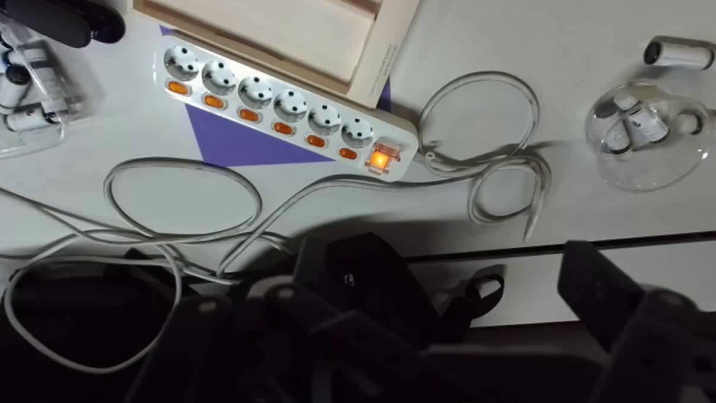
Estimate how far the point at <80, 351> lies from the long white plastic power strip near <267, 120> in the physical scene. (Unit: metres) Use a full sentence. Taking depth into account, the long white plastic power strip near <267, 120> and the point at <80, 351> are 0.465 m apart.
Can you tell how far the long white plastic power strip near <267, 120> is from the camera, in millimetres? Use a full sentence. The long white plastic power strip near <267, 120> has a depth from the camera of 521 mm.
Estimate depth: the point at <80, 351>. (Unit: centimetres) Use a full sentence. Looking through the camera, the point at <80, 351> is about 65.9 cm away.
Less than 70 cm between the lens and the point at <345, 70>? yep
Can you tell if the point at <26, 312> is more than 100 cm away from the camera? nope
